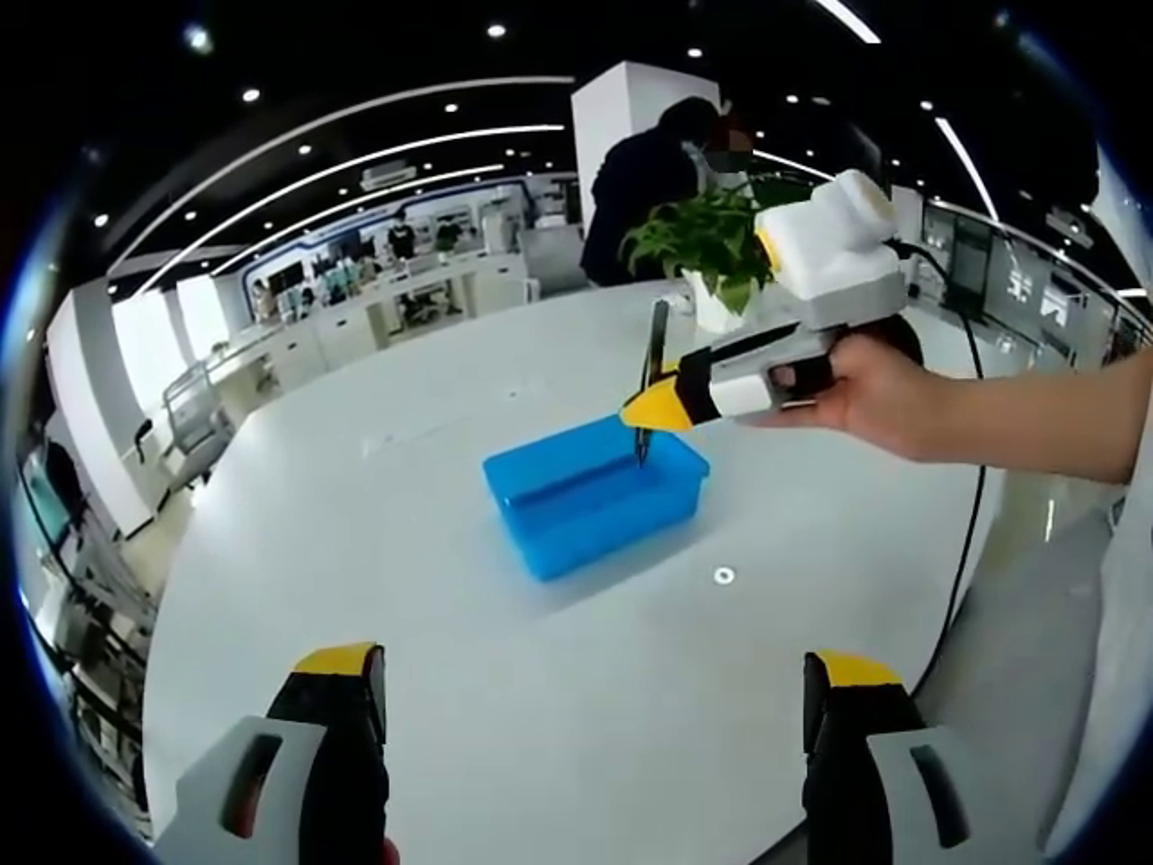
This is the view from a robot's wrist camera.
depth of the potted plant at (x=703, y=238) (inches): 22.5
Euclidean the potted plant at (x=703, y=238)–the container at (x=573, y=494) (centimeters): 52.1
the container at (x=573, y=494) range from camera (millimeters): 372
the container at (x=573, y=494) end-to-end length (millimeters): 181
